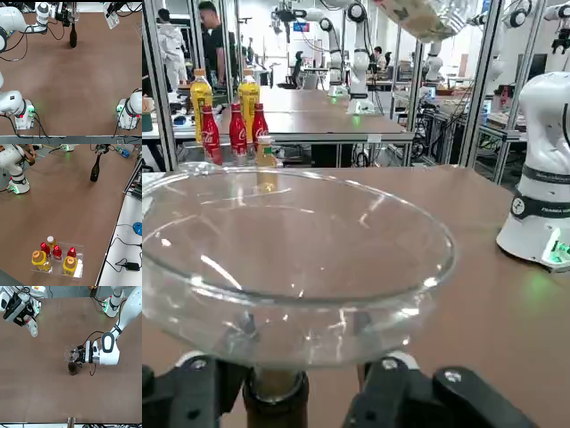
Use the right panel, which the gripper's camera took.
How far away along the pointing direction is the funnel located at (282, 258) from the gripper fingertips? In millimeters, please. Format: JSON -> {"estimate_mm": 43}
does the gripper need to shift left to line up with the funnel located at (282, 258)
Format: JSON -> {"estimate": true}
